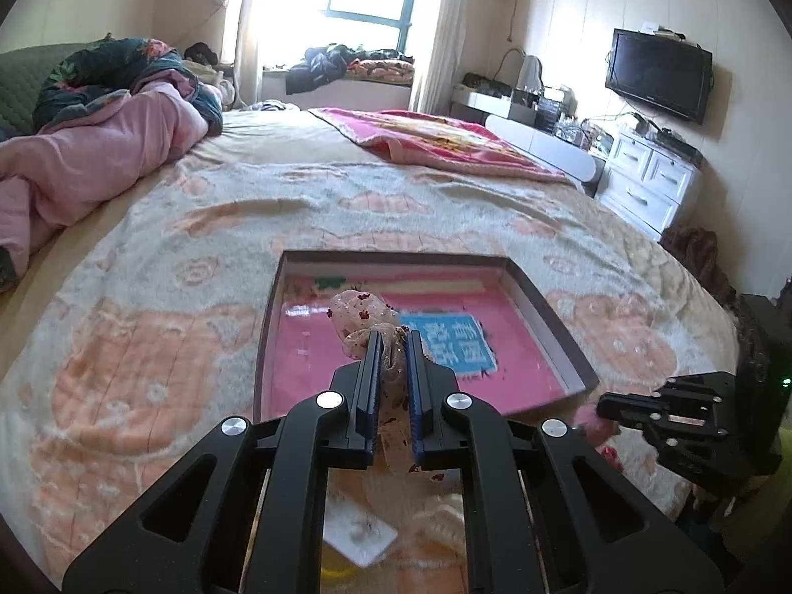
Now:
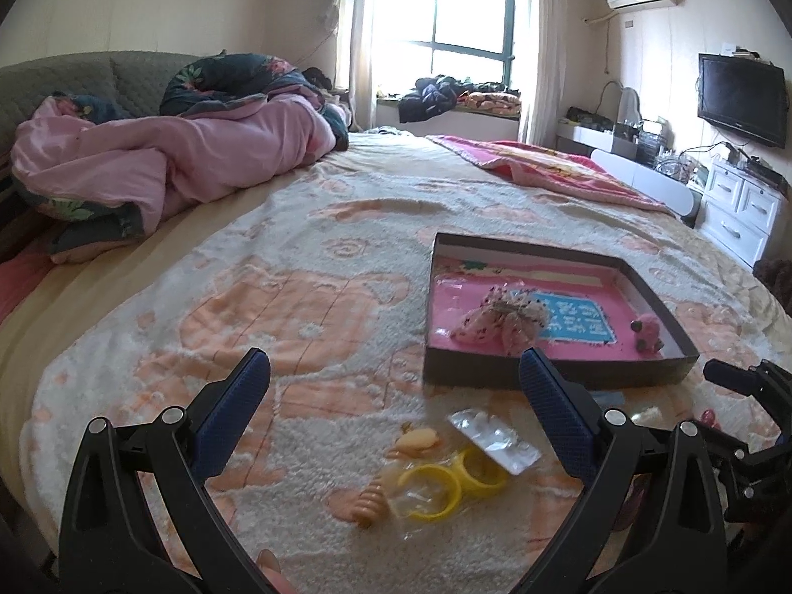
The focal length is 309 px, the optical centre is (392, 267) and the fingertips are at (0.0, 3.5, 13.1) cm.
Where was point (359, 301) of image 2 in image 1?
[203, 348]
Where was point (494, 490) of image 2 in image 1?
[347, 578]
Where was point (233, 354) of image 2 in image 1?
[95, 432]
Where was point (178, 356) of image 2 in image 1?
[54, 440]
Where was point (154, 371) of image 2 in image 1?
[42, 459]
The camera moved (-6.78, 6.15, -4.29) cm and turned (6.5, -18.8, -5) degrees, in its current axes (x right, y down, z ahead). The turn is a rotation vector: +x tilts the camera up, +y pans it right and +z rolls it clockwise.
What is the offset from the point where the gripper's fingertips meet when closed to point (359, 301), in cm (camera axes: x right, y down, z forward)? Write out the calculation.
Match in image 1: (203, 348)
Lens distortion: too large to triangulate
Depth ≈ 33.6 cm
Right of the camera = (x - centre x) × depth / focal length = (359 - 392) × 33.6 / 309 = -3.6 cm
Down from the camera = (y - centre y) × depth / focal length = (301 - 267) × 33.6 / 309 = 3.7 cm
From the fingertips = (right, down, depth) - fingertips = (-3.6, 3.7, 33.6) - (0.0, 3.5, 13.1) = (-3.6, 0.2, 20.5) cm
Between the fingers? no
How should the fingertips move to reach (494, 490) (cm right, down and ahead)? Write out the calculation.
Match in image 1: (347, 578)
Lens distortion: too large to triangulate
Depth ≈ 13.8 cm
Right of the camera ≈ 6.0 cm
Down from the camera ≈ 13.0 cm
From the fingertips = (right, down, depth) - fingertips = (6.0, 13.0, 13.8) - (0.0, 3.5, 13.1) = (6.0, 9.5, 0.7) cm
Between the fingers? no
